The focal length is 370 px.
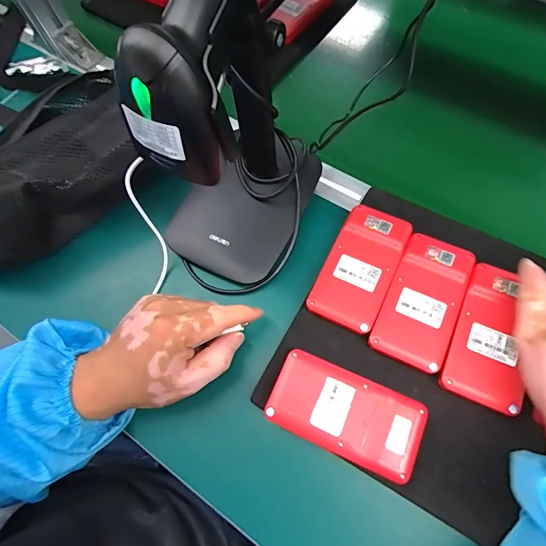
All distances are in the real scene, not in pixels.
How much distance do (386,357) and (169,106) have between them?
259 mm

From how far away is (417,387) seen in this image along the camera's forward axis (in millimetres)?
315

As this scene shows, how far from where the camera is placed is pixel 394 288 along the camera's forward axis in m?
0.33

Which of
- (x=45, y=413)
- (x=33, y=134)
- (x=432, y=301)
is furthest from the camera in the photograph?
(x=33, y=134)

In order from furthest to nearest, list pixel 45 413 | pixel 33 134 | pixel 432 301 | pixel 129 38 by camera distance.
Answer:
1. pixel 33 134
2. pixel 432 301
3. pixel 45 413
4. pixel 129 38

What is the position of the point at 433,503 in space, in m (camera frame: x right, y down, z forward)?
(0.124, 0.177, 0.285)

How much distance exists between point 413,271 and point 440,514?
19.3 cm

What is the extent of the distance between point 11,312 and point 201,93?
0.34 metres

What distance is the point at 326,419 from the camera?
0.30 m

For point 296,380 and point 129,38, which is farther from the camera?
point 296,380

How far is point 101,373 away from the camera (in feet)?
0.98

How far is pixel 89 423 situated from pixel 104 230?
0.644ft

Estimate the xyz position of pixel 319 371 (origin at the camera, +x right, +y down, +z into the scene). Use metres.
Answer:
(0.039, 0.082, 0.313)

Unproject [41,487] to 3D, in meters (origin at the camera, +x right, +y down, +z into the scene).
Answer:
(-0.184, 0.171, 0.307)

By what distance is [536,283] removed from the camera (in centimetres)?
28.1

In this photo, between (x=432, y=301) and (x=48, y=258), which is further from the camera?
(x=48, y=258)

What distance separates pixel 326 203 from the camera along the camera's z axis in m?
0.40

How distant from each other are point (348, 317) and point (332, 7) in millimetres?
461

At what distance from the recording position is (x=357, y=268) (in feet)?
1.13

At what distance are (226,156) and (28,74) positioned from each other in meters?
0.41

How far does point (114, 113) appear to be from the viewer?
1.315ft

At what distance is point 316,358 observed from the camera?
31.8 centimetres

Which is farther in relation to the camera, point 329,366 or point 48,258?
point 48,258
